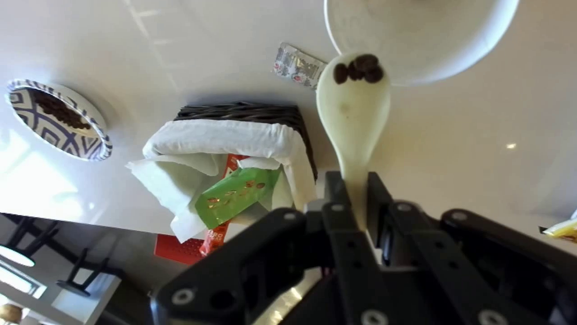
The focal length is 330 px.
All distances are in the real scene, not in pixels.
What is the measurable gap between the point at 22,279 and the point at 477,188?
473.6cm

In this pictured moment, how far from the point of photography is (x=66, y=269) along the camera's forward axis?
12.773ft

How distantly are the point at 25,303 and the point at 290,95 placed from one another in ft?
11.41

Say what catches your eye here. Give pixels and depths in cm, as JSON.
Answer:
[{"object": "cream-white plastic spoon", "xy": [354, 110], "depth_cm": 15.6}, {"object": "small silver packet", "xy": [297, 66], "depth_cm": 33.3}, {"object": "cup", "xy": [419, 49], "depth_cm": 19.6}]

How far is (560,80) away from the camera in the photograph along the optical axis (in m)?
0.28

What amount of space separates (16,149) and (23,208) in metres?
0.36

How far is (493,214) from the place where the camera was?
1.384 ft

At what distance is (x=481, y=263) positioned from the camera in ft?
0.36

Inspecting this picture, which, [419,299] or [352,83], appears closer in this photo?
[419,299]

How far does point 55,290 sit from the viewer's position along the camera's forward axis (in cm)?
379.8

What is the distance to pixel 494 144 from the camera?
344 mm

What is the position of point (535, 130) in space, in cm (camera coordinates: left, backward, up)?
(-23.6, -31.9, 3.2)

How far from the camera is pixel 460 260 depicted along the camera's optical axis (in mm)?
91

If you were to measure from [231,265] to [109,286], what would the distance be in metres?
4.39

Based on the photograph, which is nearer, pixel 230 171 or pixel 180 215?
pixel 230 171

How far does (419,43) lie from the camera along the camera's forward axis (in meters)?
0.20

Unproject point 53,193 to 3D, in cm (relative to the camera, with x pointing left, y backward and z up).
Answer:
(55.7, -77.7, -7.1)

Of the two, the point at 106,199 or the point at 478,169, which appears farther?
the point at 106,199
